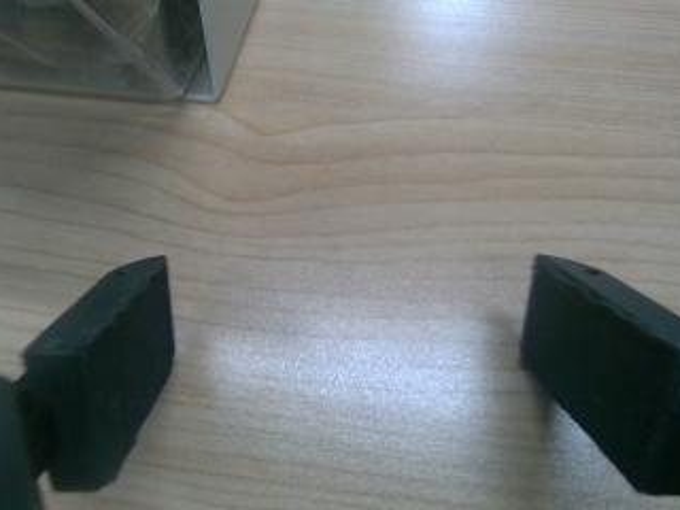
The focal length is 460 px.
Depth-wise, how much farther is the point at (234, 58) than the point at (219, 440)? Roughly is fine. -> 6 centimetres
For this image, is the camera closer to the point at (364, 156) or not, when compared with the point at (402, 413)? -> no
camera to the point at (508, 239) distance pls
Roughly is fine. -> 12 centimetres
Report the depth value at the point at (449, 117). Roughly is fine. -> 14 centimetres
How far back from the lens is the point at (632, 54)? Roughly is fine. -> 15 centimetres
